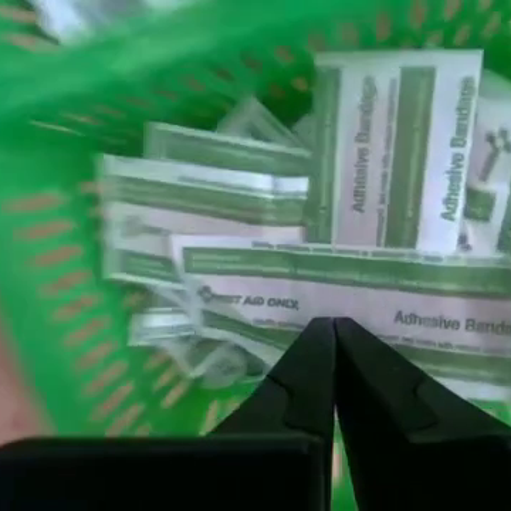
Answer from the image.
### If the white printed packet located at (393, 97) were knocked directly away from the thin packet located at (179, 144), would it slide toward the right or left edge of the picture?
right

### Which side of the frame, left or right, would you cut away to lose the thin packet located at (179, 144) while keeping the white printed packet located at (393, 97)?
left

